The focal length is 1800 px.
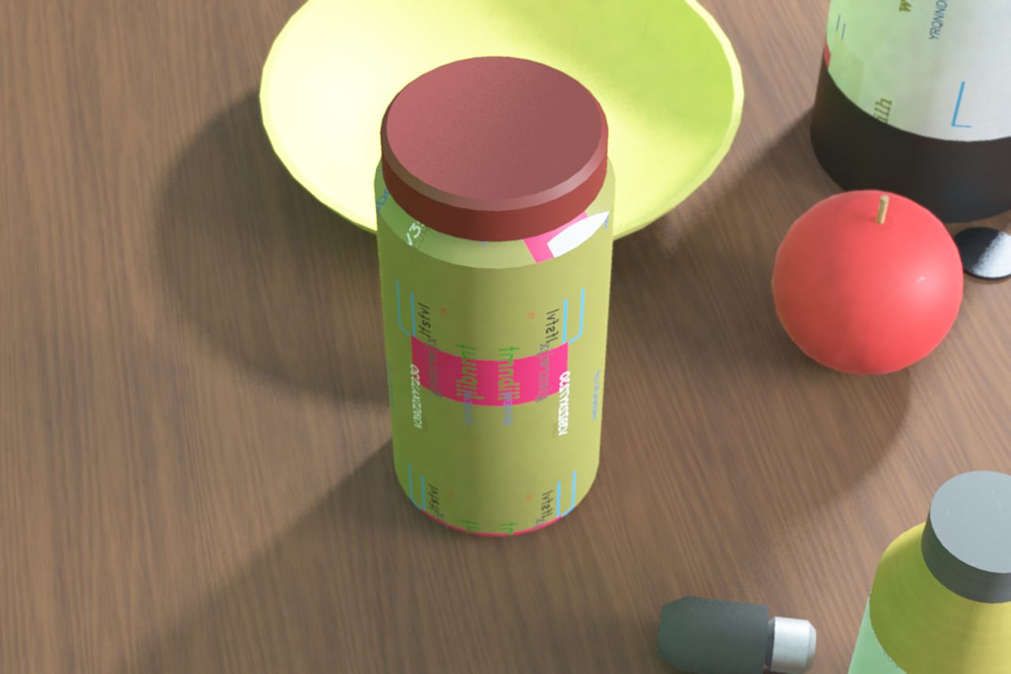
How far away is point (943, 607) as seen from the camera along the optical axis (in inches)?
17.16

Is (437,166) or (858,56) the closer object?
(437,166)

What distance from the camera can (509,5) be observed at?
702 millimetres

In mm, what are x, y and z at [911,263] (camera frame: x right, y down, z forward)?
(126, -23, 559)

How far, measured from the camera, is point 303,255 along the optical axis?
0.634m

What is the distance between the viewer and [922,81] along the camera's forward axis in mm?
601

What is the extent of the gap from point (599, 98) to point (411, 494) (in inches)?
7.95

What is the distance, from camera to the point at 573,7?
698 mm

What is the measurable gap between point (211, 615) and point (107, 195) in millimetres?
189

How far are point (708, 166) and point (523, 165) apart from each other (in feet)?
0.565

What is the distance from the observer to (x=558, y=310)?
1.567ft

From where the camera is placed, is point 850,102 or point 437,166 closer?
point 437,166

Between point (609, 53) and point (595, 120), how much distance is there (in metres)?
0.231

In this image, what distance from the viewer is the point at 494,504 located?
1.754 feet

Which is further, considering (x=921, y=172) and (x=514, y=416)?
(x=921, y=172)

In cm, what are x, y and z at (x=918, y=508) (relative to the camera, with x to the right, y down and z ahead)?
(12.9, 5.4, 56.1)

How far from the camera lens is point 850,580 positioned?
0.543m
